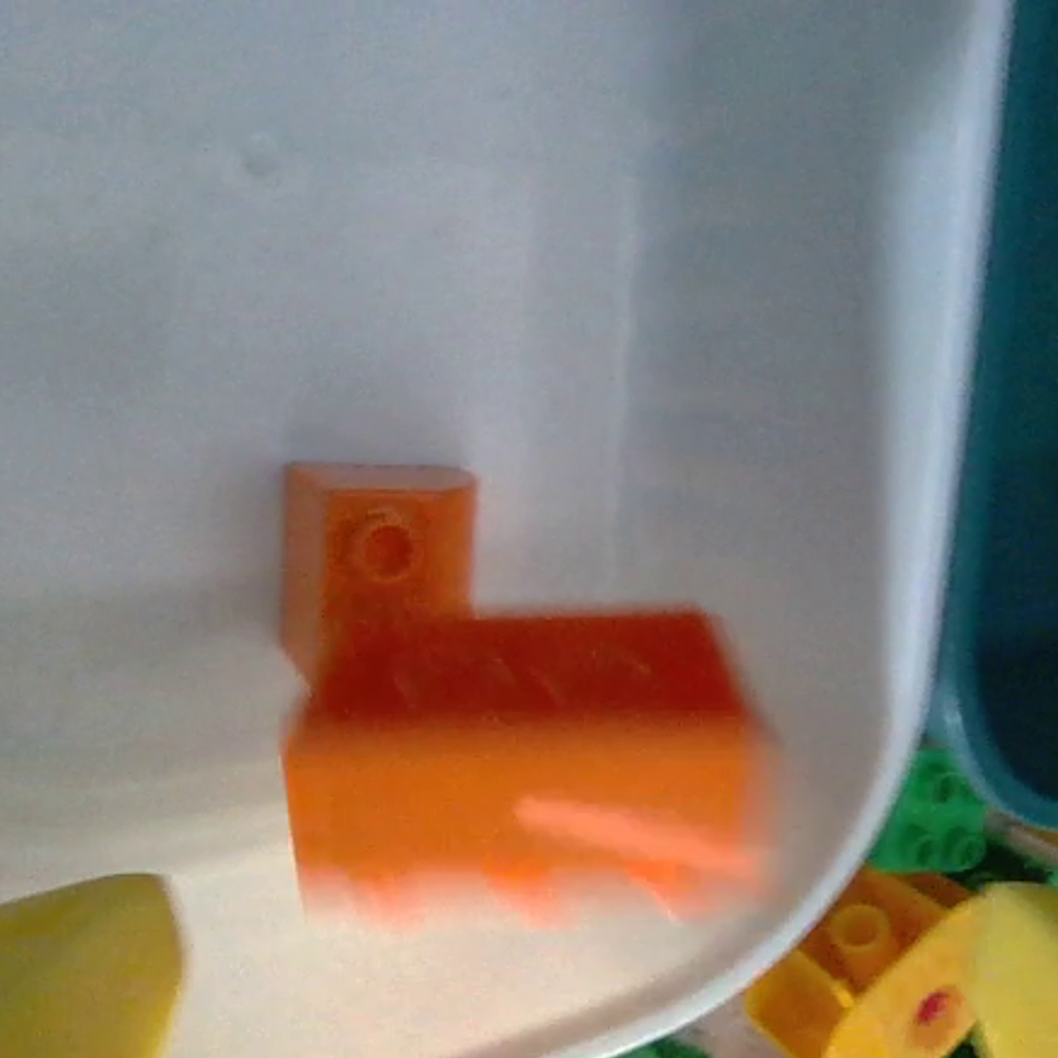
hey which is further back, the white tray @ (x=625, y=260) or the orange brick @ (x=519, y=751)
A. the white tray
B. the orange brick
A

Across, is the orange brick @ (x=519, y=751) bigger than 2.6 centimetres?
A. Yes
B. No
A

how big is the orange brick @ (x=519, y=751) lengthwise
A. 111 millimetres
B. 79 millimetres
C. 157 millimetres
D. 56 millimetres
D

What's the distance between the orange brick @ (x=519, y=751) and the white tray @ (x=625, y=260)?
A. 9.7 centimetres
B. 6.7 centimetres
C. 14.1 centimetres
A

